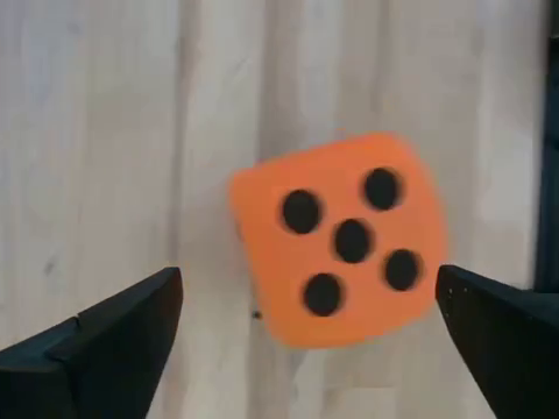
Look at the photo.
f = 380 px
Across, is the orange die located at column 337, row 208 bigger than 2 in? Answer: Yes.
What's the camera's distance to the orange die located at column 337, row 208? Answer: Roughly 14.2 cm from the viewpoint.
